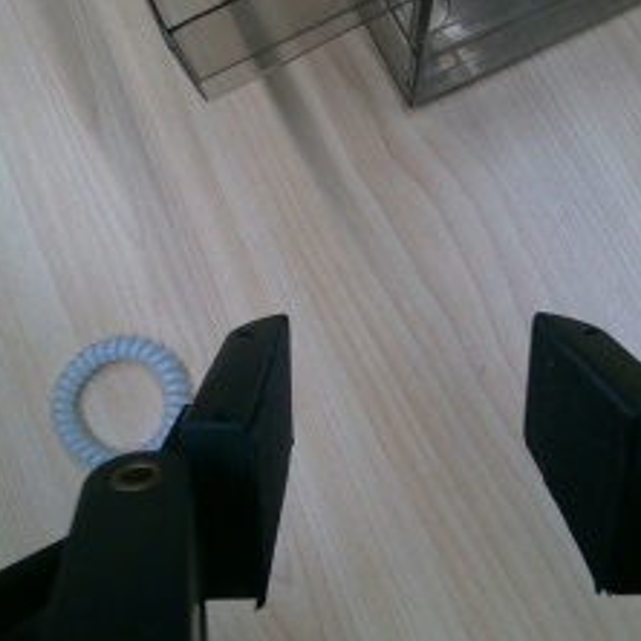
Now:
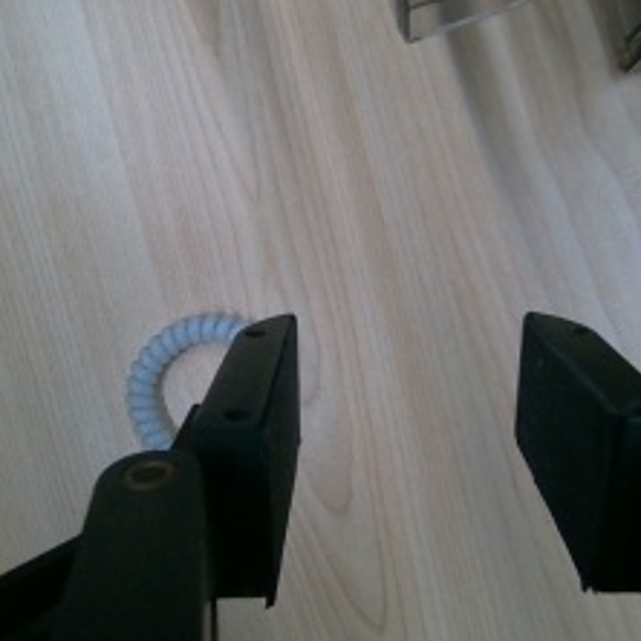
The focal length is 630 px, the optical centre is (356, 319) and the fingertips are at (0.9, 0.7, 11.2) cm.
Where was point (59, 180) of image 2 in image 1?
out of view
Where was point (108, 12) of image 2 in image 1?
[10, 119]
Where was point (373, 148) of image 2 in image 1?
[229, 191]
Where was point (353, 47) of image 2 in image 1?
[204, 118]
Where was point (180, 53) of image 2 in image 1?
[70, 142]
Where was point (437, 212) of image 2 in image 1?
[286, 233]
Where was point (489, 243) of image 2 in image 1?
[331, 254]
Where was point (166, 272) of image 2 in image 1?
[75, 311]
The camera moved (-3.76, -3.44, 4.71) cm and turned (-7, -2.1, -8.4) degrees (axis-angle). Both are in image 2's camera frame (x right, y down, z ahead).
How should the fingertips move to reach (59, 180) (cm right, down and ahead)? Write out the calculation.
Same point in image 1: out of view, so can't triangulate
Depth by eye ≈ 20.5 cm
Right of the camera ≈ -9.8 cm
Down from the camera ≈ -4.6 cm
From the fingertips = (right, down, depth) - fingertips = (-9.8, -4.6, 20.5) - (0.9, 0.7, 11.2) = (-10.7, -5.3, 9.3) cm
Between the fingers? no
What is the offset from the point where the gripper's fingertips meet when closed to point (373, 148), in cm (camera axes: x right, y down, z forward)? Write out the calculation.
Same point in image 1: (229, 191)
Lens distortion: small
Corrected for the turn = (229, 191) rotated by (7, 2.1, 8.4) degrees = (275, 93)
Shift in x = 275 - 373 = -98 px
Pixels from centre = 275 - 356 = -81 px
Depth = (focal length × move right - pixels from centre × move ahead) / shift = (630 × (-3.76) - (-81) × 4.71) / (-98) = (-2368.8 - (-381.51)) / (-98) = -1987.29 / (-98) = 20.3 cm
Right of the camera = (x - centre x) × depth / focal length = (373 - 356) × 20.3 / 630 = 0.5 cm
Down from the camera = (y - centre y) × depth / focal length = (148 - 319) × 20.3 / 630 = -5.5 cm
From the fingertips = (right, down, depth) - fingertips = (0.5, -5.5, 20.3) - (0.9, 0.7, 11.2) = (-0.4, -6.2, 9.1) cm
Between the fingers? no
